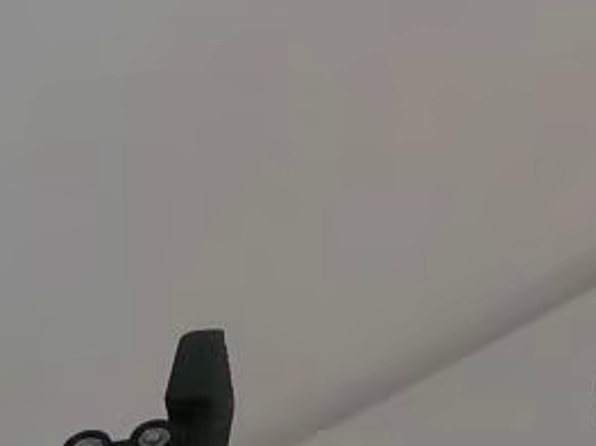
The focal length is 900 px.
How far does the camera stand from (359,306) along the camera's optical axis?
356mm

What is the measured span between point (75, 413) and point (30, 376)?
22mm

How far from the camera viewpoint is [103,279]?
303 mm

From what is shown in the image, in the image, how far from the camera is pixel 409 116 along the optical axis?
338 mm

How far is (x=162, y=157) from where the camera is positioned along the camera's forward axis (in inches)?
11.76

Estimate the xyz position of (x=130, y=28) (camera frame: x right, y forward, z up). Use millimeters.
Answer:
(-51, 281, 59)

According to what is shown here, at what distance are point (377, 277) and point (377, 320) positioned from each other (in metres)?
0.02

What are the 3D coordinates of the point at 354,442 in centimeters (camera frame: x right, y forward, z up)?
(2.0, 30.6, -7.6)

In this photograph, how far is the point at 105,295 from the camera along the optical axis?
0.31 m

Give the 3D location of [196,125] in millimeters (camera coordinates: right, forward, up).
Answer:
(-33, 300, 32)

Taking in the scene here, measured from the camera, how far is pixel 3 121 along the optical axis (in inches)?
10.75

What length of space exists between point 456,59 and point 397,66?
0.03m

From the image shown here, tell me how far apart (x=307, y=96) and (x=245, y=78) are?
0.02 meters

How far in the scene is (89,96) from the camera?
0.28 meters

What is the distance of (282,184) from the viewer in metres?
0.32

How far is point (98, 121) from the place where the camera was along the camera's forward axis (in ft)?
0.94

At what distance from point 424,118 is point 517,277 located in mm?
94

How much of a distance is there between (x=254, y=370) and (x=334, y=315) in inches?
1.47
